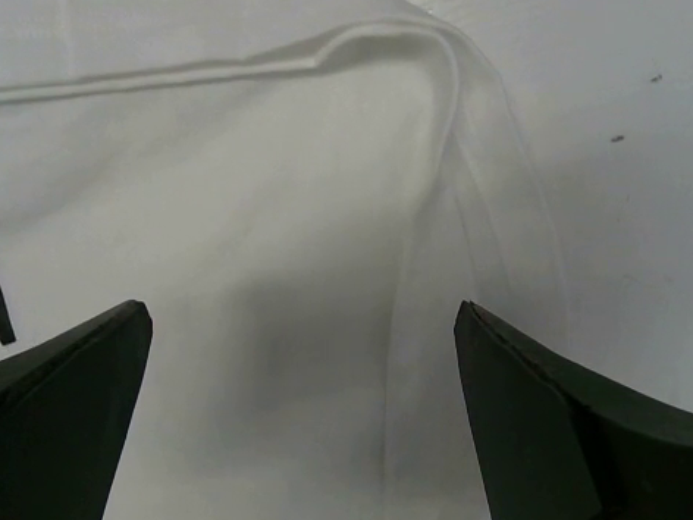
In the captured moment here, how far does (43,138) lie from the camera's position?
7.60 inches

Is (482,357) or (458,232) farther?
(458,232)

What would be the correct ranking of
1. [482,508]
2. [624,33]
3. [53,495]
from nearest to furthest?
[53,495] < [624,33] < [482,508]

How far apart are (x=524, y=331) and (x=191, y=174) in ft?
0.42

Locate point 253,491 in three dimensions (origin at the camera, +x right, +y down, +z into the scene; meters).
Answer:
(-0.035, 0.087, 0.215)

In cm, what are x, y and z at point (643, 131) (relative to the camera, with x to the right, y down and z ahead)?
(9.8, -4.2, 19.1)

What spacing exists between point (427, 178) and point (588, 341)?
0.08 meters

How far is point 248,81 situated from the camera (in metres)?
0.19

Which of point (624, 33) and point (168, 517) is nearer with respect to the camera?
point (624, 33)

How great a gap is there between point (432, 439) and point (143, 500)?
0.11 meters

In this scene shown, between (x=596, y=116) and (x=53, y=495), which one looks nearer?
(x=53, y=495)

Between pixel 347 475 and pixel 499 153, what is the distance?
127mm

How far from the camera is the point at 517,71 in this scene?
188mm

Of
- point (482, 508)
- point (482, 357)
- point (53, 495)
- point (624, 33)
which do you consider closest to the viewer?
point (53, 495)

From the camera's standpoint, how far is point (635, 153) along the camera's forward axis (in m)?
0.19

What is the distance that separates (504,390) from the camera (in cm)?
11.3

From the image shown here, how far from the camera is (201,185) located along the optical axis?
195 millimetres

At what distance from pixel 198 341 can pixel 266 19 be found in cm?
11.3

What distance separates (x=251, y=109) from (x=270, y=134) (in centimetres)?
1.0

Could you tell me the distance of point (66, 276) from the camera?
0.20 metres

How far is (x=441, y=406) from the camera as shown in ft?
0.68

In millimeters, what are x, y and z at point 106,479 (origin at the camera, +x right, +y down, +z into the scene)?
(-51, 47, 121)

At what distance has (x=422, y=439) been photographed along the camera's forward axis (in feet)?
0.69
